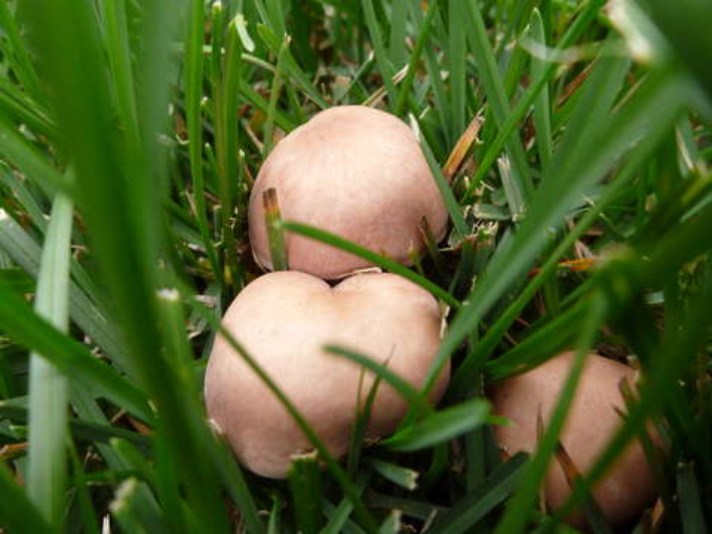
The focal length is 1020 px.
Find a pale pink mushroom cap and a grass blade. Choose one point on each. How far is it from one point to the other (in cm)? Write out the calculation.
Pale pink mushroom cap: at (318, 373), depth: about 14.2 cm
Grass blade: at (51, 376), depth: about 13.2 cm
Difference across the image: about 3.4 cm
Depth difference = 14.2 - 13.2 = 1.0 cm
Straight-line distance = sqrt(difference across the image^2 + depth difference^2) = sqrt(3.4^2 + 1.0^2) = 3.5 cm
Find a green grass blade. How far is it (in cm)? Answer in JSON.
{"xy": [567, 189], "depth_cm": 11.7}
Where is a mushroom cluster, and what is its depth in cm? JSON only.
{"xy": [315, 313], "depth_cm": 14.8}
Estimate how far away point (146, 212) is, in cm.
10.6
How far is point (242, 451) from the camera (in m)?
0.148
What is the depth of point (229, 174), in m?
0.183
